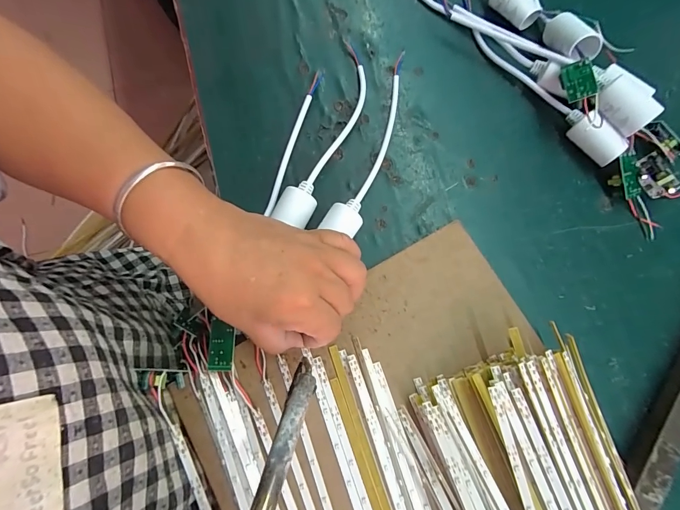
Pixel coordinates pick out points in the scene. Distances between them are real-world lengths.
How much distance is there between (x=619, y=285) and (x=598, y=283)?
17 millimetres

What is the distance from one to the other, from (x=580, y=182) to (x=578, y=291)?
0.096 m

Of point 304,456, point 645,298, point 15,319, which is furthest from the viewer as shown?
point 645,298

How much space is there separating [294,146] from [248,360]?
180mm

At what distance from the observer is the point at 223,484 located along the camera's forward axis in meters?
0.248

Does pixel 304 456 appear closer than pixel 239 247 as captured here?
No

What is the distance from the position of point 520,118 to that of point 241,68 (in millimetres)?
262

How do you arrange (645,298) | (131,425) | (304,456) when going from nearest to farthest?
(131,425)
(304,456)
(645,298)

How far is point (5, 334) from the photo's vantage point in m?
0.158

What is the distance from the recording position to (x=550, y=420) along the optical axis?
0.736 ft

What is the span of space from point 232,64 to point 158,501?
34.4cm

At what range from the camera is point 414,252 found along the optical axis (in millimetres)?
290

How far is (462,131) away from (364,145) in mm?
90

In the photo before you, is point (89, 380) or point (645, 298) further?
point (645, 298)

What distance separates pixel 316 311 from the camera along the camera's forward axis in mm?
219

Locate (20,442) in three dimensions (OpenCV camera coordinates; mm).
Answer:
(-135, 80, 151)

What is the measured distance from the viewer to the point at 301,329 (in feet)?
0.722

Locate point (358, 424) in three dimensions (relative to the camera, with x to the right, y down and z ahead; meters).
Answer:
(0.014, 0.123, 0.258)

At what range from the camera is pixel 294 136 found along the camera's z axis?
0.308m

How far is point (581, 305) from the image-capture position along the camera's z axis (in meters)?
0.286

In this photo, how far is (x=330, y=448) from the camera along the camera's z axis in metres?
0.257

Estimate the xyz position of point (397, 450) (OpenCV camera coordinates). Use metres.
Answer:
(0.041, 0.140, 0.255)

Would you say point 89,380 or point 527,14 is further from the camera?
point 527,14
